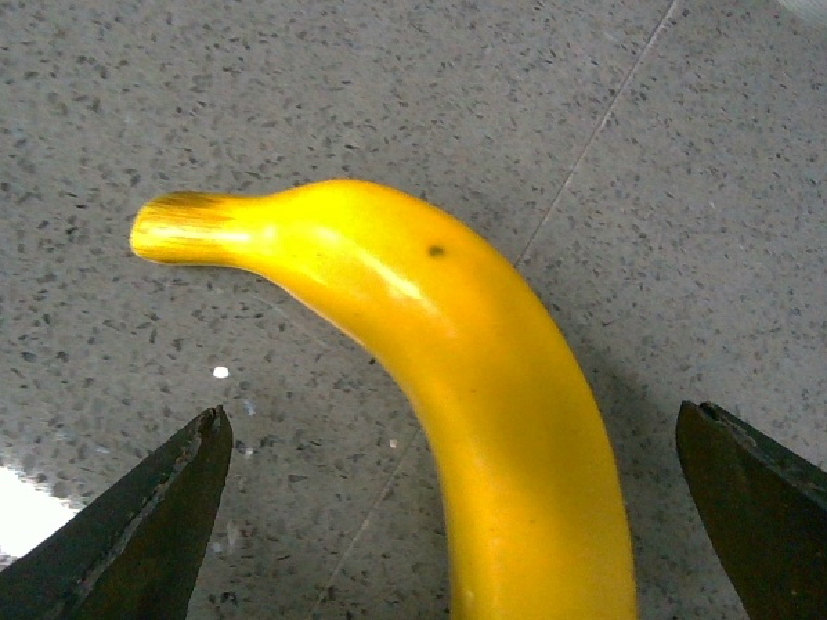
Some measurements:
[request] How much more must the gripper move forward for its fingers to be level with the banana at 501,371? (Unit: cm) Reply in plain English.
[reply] Along the gripper's pointing direction, the banana at 501,371 lies ahead of the fingertips by 1.3 centimetres.
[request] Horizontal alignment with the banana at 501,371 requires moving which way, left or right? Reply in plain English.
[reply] To line up with the banana at 501,371, the gripper must shift right.
